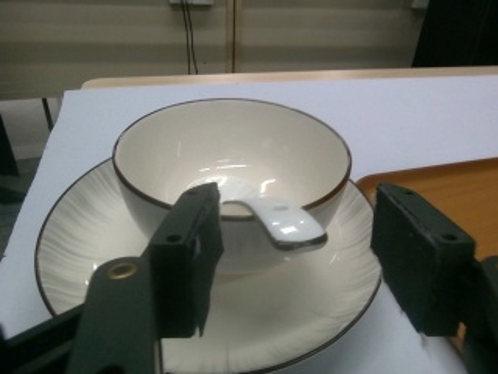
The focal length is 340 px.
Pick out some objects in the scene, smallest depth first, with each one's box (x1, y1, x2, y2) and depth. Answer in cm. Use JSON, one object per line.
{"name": "white plate", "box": [36, 162, 381, 372], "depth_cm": 16.7}
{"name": "white bowl", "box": [112, 100, 350, 273], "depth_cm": 21.5}

